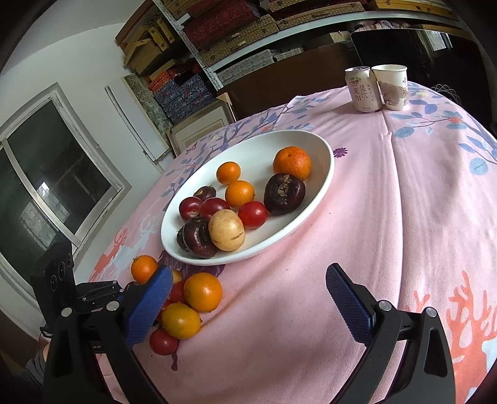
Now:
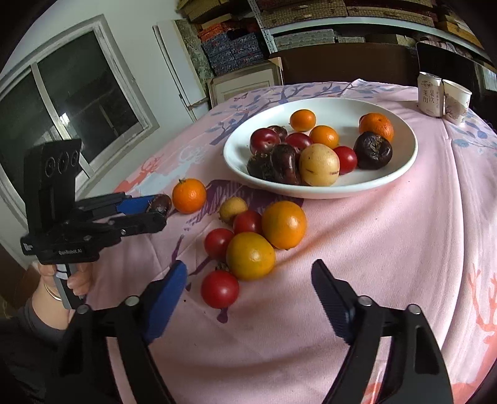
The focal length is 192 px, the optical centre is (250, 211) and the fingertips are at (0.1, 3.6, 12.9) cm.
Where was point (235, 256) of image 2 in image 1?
[166, 322]
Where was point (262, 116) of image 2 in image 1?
[196, 177]
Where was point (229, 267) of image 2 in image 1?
[165, 329]
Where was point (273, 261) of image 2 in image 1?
[198, 322]
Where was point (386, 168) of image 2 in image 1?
[300, 207]
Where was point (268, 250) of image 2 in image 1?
[190, 316]
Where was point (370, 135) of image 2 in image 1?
[277, 179]
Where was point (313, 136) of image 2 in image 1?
[227, 196]
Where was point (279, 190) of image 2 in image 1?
[196, 263]
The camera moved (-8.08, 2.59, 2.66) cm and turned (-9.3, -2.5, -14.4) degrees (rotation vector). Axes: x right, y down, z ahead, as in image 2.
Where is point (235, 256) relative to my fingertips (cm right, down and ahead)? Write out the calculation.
In image 1: (166, 322)
Lens distortion: too large to triangulate
Depth by eye ≈ 13.3 cm
Right of the camera = (x - centre x) * depth / focal length = (235 - 250) * 13.3 / 192 = -1.0 cm
Down from the camera = (y - centre y) * depth / focal length = (256 - 211) * 13.3 / 192 = 3.1 cm
Offset = (right, down, depth) - fingertips = (-1.0, 3.1, 13.3) - (0.1, 3.6, 12.9) = (-1.1, -0.5, 0.4) cm
Between the fingers? yes
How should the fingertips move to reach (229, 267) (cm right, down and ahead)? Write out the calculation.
In image 1: (165, 329)
Lens distortion: too large to triangulate
Depth by eye ≈ 13.9 cm
Right of the camera = (x - centre x) * depth / focal length = (229 - 250) * 13.9 / 192 = -1.5 cm
Down from the camera = (y - centre y) * depth / focal length = (267 - 211) * 13.9 / 192 = 4.1 cm
Offset = (right, down, depth) - fingertips = (-1.5, 4.1, 13.9) - (0.1, 3.6, 12.9) = (-1.6, 0.5, 1.0) cm
Between the fingers? maybe
